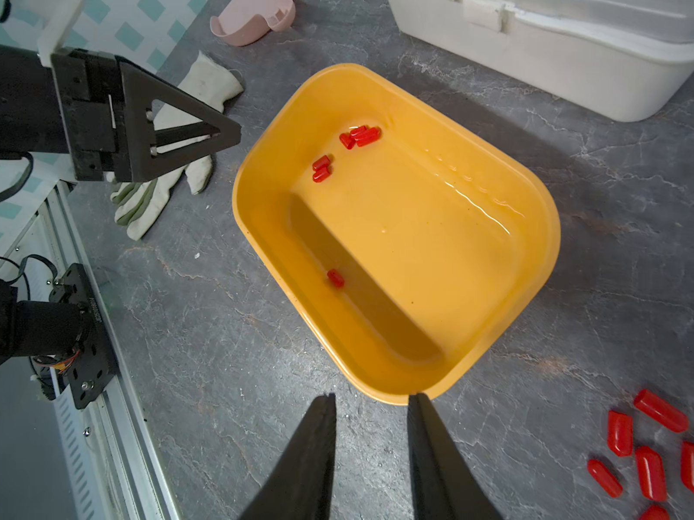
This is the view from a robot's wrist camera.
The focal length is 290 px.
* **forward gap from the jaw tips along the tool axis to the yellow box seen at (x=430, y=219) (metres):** 0.18
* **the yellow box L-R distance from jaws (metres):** right 0.05
